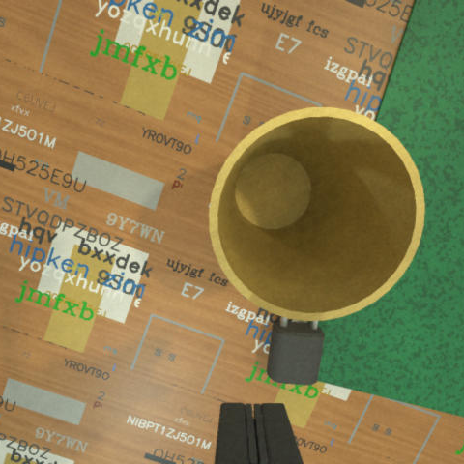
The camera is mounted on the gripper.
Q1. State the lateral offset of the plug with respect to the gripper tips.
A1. Right 3.4 cm.

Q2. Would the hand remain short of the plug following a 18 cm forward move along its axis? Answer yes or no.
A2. No.

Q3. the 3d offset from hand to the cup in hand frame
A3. Right 4.3 cm, up 5.0 cm, forward 10.6 cm.

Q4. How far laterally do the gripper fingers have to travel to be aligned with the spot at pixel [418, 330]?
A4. Right 11.8 cm.

